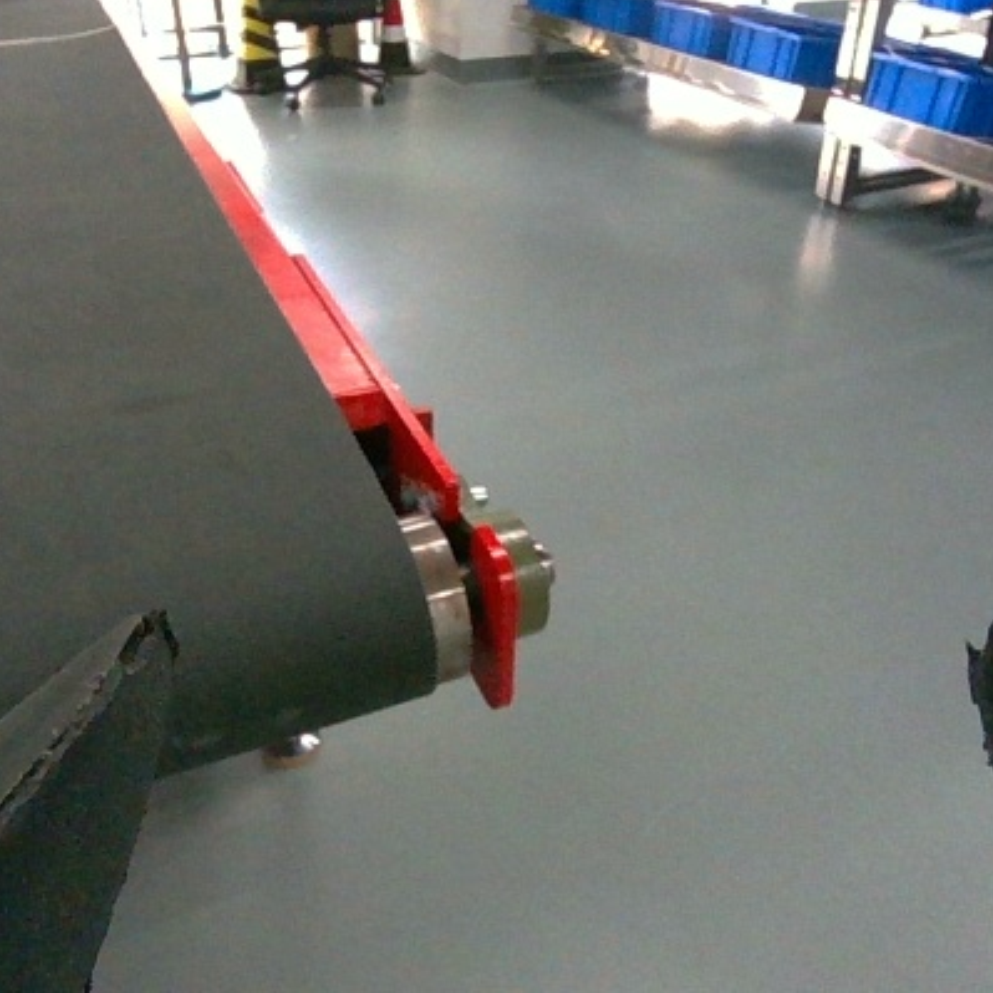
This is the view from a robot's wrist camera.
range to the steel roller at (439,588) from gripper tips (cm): 37.3
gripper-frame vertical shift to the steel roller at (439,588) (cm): 23.5 down
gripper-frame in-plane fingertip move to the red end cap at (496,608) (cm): 0.5 left, 24.2 down
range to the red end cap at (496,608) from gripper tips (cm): 37.2
